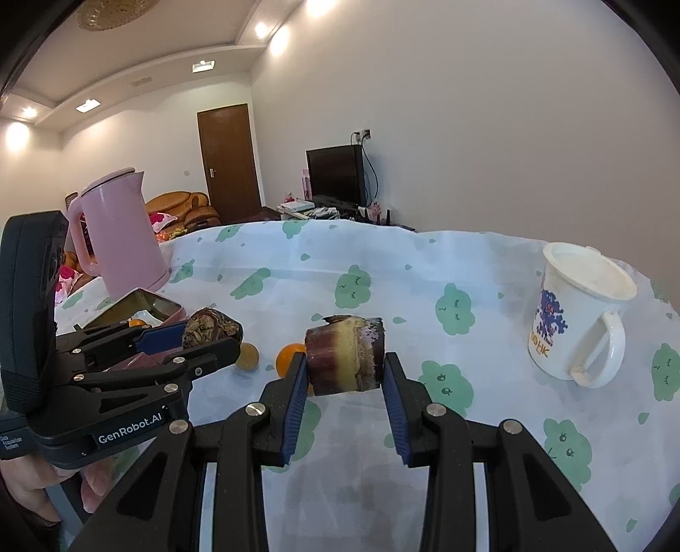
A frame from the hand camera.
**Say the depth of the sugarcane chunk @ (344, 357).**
11.3 centimetres.

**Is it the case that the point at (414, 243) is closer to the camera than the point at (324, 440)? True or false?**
False.

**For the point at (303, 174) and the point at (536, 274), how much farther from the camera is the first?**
217.3 centimetres.

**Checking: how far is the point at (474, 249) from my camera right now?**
28.2 centimetres.

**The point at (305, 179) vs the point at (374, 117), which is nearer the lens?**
The point at (374, 117).

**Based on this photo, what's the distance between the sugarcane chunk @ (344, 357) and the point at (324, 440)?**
8.5 centimetres.

